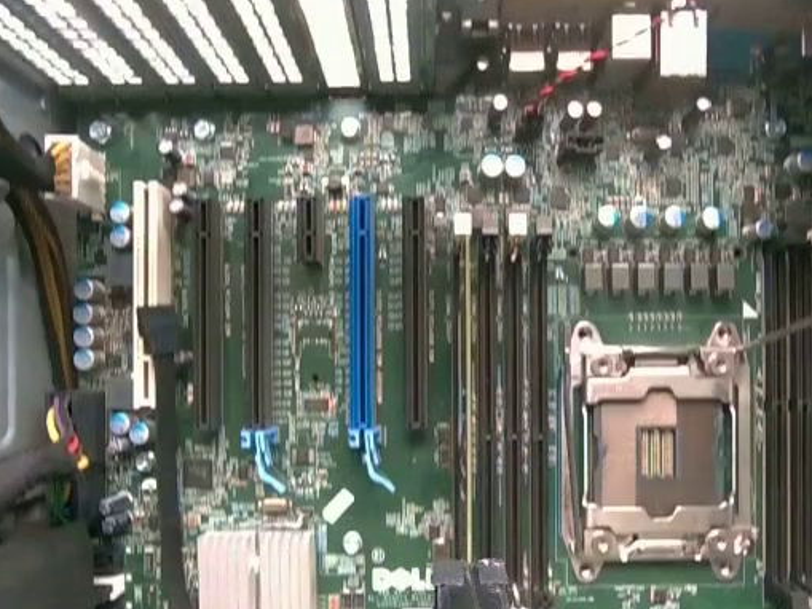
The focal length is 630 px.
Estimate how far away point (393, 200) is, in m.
0.25
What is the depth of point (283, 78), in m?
0.23
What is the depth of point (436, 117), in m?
0.25
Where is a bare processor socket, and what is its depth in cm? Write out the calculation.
Location: (658, 447)
Endpoints: (658, 348), (658, 560)
Size in pixels = 560 - 348 = 212 px
Actual size ~ 8.3 cm
Depth = focal length * actual size / size in pixels = 630 * 8.3 / 212 = 24.7 cm
